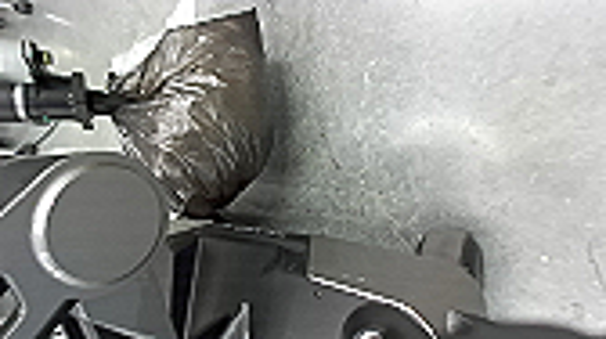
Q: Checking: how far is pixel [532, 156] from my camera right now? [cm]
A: 46.9 centimetres
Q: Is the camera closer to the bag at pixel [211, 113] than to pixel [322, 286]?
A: no
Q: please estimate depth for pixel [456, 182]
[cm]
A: 52.8 centimetres
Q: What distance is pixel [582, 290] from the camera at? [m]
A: 0.443 metres
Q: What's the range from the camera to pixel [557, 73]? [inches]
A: 17.6 inches
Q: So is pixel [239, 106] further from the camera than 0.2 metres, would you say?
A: yes
